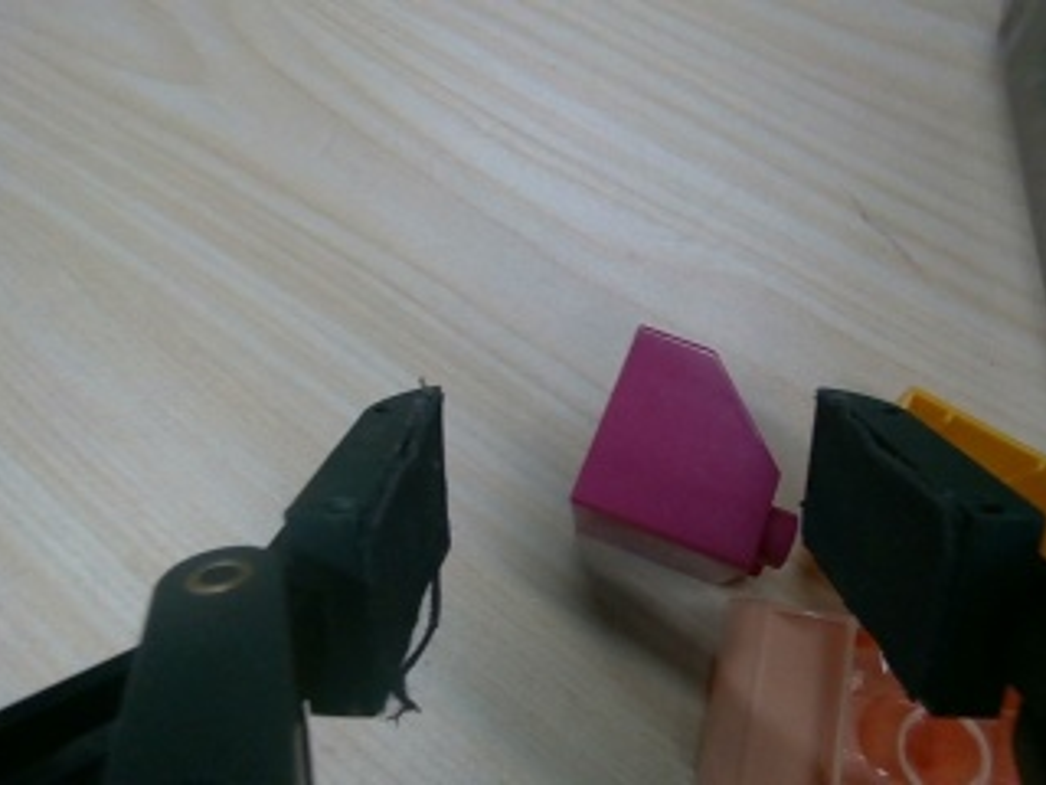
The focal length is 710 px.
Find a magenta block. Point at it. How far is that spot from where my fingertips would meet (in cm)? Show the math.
Where the fingertips would meet: at (623, 433), depth ≈ 11.2 cm
Magenta block: at (678, 482), depth ≈ 10.8 cm
Ahead = object depth − fingertip depth = 10.8 − 11.2 = -0.4 cm
Right of the fingertips ≈ 0.8 cm
Down from the fingertips ≈ 0.7 cm
Total distance = √(ahead² + right² + down²) = √((-0.4)² + 0.8² + 0.7²) = 1.1 cm
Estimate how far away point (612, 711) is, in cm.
12.7
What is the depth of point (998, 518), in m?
0.066
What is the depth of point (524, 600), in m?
0.134
